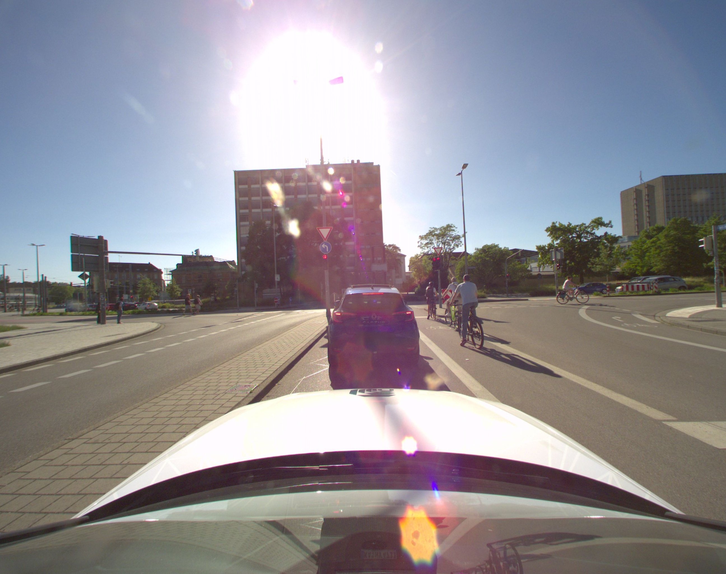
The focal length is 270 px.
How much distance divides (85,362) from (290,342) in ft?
16.4

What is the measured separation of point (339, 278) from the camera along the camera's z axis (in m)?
55.3

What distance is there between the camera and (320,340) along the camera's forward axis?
26.1ft

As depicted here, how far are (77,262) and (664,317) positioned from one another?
3204cm

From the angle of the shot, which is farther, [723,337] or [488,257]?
[488,257]

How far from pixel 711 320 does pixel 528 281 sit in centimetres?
5114

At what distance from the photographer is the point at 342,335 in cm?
496

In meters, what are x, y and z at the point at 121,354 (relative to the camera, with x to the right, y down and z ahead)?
(-6.82, 1.88, 7.51)

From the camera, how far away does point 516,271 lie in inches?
1743

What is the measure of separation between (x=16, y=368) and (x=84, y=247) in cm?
1719

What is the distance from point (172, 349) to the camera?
784 centimetres

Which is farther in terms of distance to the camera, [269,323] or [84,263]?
[84,263]

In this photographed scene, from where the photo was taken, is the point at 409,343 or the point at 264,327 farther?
the point at 264,327

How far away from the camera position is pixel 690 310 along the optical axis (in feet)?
37.7

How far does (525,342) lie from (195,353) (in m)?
8.55

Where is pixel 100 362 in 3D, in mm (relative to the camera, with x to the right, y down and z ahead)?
(-6569, 1865, 6667)

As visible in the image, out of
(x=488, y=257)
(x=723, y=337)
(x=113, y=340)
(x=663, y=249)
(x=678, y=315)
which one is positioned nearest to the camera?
(x=723, y=337)

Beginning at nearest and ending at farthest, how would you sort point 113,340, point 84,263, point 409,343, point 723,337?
point 409,343 → point 723,337 → point 113,340 → point 84,263

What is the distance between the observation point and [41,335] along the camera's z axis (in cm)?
1414

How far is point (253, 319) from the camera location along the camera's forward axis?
15655mm

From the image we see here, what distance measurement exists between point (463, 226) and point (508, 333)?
18803mm

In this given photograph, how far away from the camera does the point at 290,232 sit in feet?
164

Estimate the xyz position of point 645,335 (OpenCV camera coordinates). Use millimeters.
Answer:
(7910, 1397, 7747)
